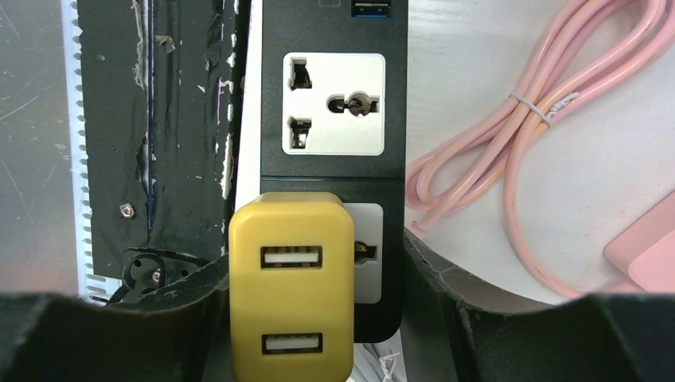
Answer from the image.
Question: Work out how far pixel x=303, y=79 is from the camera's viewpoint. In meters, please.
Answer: About 0.114 meters

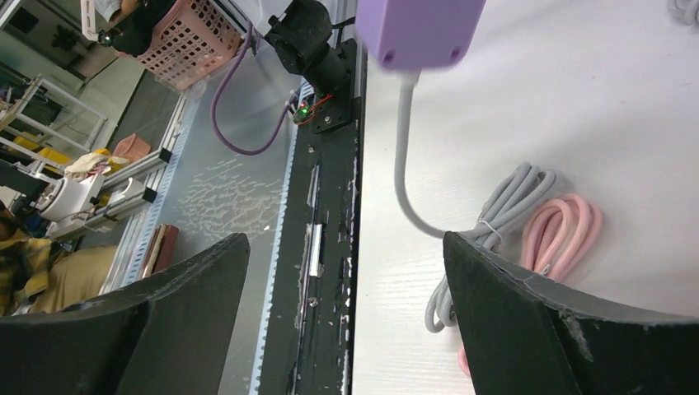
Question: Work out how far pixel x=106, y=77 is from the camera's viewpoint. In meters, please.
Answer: About 4.903 meters

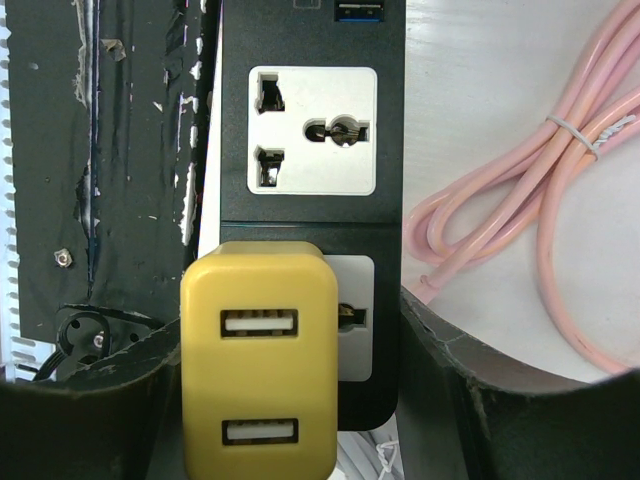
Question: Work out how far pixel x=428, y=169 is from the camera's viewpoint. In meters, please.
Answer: About 0.217 meters

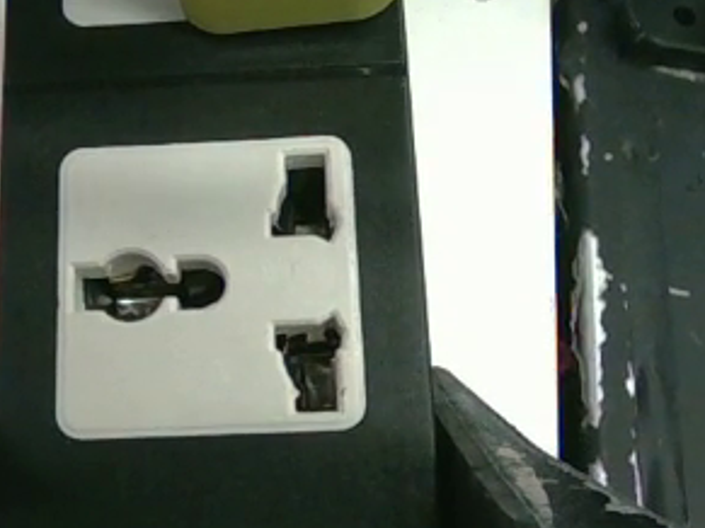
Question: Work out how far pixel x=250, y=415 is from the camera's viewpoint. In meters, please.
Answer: About 0.113 meters

